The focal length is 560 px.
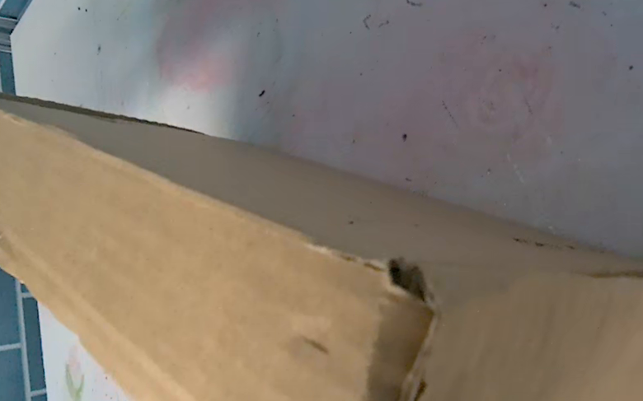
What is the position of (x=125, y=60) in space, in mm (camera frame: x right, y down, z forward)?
(-174, -114, 519)

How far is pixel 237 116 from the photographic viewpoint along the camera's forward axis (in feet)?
1.285

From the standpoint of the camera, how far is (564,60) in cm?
22.6

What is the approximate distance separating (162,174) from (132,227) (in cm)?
1.6

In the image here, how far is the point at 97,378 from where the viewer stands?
581mm

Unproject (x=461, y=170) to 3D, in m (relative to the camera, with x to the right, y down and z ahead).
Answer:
(0.065, -0.012, 0.260)

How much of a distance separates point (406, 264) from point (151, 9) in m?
0.451

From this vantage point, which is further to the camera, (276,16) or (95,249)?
(276,16)

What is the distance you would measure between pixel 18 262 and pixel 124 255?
0.086 m

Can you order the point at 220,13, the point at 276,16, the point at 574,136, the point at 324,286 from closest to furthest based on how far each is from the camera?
the point at 324,286
the point at 574,136
the point at 276,16
the point at 220,13

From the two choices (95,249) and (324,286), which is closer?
(324,286)

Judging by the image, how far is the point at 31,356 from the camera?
0.761 meters

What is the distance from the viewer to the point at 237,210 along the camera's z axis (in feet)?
0.372

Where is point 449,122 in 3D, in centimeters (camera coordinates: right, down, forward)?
(6.1, -3.3, 26.6)

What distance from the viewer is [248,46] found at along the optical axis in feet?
1.253

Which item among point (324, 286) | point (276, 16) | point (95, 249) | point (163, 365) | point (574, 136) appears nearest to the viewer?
point (324, 286)

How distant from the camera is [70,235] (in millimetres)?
169

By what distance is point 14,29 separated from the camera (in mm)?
761

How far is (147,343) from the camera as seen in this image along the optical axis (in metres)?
0.133

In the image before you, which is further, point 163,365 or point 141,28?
point 141,28

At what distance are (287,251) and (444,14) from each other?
0.658ft

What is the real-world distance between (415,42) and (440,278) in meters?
0.216
